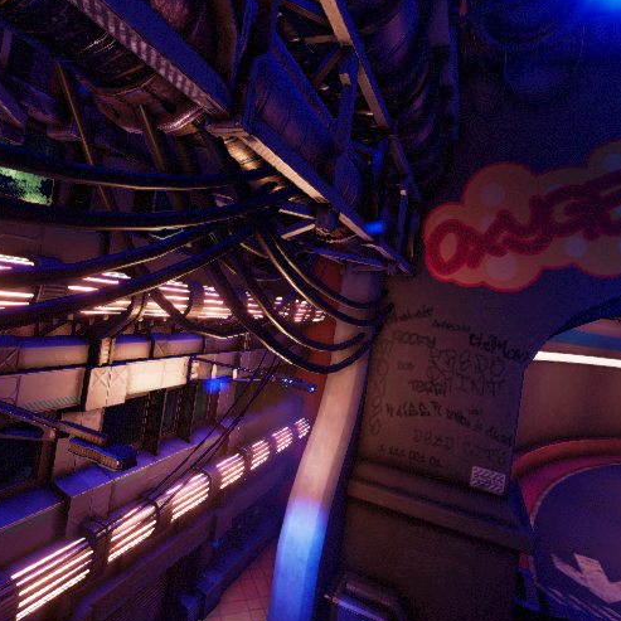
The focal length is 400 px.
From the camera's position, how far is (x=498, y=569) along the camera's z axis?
463 inches

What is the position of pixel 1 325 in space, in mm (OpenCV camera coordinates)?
(-1793, 82, 2333)

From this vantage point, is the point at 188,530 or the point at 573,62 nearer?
the point at 188,530

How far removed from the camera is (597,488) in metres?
27.9

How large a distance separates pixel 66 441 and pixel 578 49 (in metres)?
16.4

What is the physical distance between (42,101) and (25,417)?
3267mm

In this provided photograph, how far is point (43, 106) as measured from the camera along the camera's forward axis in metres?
3.61

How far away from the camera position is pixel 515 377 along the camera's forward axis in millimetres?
12117

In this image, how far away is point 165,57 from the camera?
241 cm

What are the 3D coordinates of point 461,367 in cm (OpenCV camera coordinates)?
(471, 173, 1268)

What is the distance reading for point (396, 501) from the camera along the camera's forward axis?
1259 centimetres

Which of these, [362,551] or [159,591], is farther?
[362,551]

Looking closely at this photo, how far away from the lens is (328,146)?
18.6ft

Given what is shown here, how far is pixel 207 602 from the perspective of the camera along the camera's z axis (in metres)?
11.9

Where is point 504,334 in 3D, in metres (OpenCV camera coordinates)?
(5.86, 0.69, 12.27)

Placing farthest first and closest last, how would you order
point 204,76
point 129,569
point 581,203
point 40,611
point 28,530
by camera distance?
point 581,203 → point 129,569 → point 40,611 → point 28,530 → point 204,76

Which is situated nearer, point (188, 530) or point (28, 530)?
point (28, 530)

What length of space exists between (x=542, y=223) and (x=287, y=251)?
31.0ft

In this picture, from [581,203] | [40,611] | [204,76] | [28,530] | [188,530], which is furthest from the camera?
[581,203]

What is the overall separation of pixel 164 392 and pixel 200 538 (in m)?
4.84

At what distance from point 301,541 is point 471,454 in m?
5.74

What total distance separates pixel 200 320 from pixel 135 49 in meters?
8.13

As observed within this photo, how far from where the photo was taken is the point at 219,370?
1100 cm
